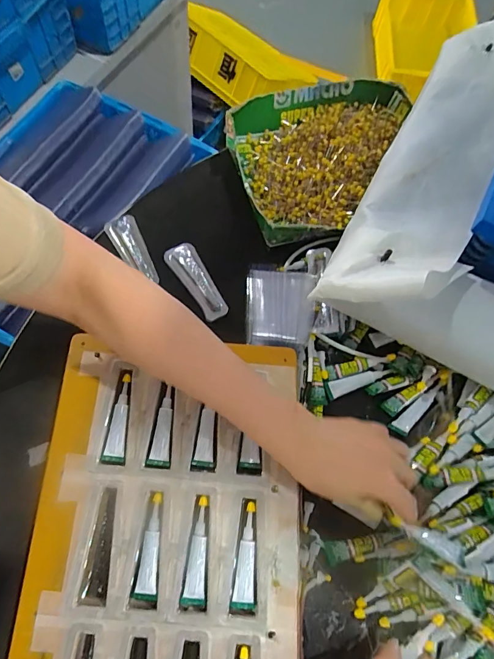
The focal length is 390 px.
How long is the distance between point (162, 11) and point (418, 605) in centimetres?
116.7

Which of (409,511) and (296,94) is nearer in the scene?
(409,511)

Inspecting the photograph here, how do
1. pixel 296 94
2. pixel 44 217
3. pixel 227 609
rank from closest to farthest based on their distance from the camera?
1. pixel 44 217
2. pixel 227 609
3. pixel 296 94

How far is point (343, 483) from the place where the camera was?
30.5 cm

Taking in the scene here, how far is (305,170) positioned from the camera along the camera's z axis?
0.513 meters

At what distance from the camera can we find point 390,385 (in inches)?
16.48

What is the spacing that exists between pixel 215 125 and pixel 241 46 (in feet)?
0.750

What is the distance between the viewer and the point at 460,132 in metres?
0.455

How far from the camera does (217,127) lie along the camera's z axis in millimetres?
1438

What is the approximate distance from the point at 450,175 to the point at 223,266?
243mm

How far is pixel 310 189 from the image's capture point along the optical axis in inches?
19.84

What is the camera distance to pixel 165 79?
49.29 inches

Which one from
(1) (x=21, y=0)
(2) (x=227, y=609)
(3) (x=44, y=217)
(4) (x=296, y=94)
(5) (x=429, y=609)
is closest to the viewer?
(3) (x=44, y=217)

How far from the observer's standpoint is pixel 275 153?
0.529 m

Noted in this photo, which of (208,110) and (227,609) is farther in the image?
(208,110)

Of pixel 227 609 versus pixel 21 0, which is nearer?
pixel 227 609

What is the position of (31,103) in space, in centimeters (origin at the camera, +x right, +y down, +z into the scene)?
(-43.8, -44.4, 80.2)

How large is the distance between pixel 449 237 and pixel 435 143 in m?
0.136

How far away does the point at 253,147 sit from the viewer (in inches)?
21.10

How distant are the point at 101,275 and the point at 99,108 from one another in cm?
62.9

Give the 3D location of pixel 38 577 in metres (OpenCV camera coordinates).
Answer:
(-0.174, 0.207, 0.287)

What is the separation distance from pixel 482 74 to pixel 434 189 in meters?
0.175

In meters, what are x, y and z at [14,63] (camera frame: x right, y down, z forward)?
(-0.445, -0.495, 0.763)
